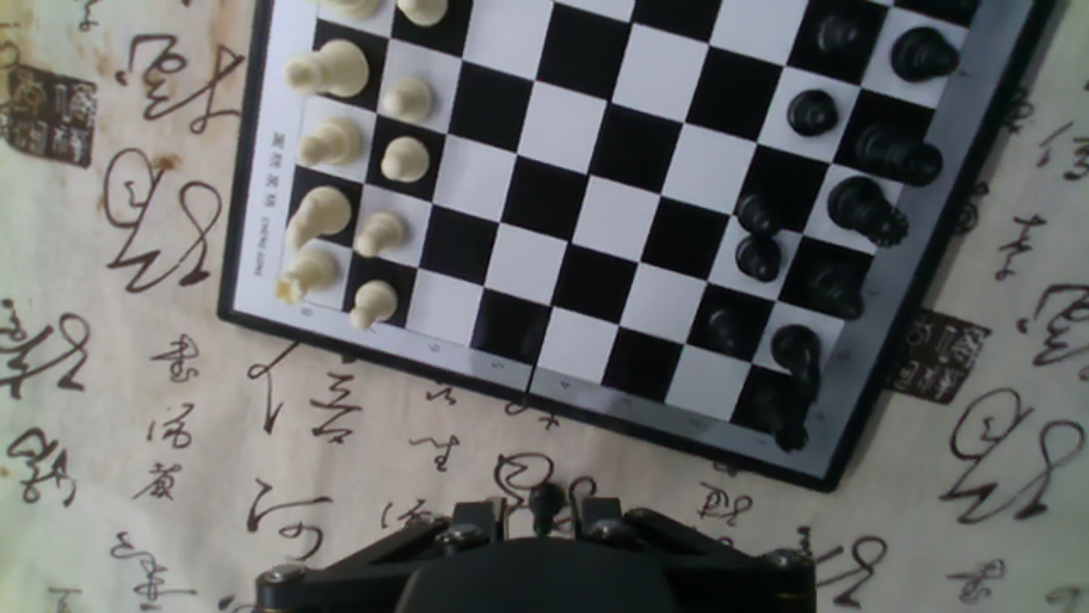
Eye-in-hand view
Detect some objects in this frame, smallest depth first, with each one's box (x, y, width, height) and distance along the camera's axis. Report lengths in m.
black chess piece: [892, 27, 68, 55]; 0.202 m
black chess piece: [817, 14, 49, 42]; 0.207 m
black chess piece: [788, 90, 51, 46]; 0.213 m
black chess piece: [854, 124, 89, 63]; 0.213 m
black chess piece: [829, 177, 80, 70]; 0.216 m
white chess piece: [284, 39, 85, 58]; 0.219 m
white chess piece: [381, 77, 51, 46]; 0.219 m
black chess piece: [805, 264, 59, 56]; 0.224 m
black chess piece: [735, 194, 46, 43]; 0.225 m
black chess piece: [735, 235, 46, 48]; 0.226 m
white chess piece: [296, 117, 66, 50]; 0.229 m
white chess piece: [381, 136, 49, 46]; 0.229 m
black chess piece: [771, 324, 49, 83]; 0.234 m
white chess piece: [286, 186, 66, 66]; 0.236 m
white chess piece: [354, 211, 51, 46]; 0.238 m
black and white chessboard: [220, 0, 821, 489]; 0.240 m
white chess piece: [274, 249, 63, 56]; 0.243 m
white chess piece: [349, 281, 49, 49]; 0.247 m

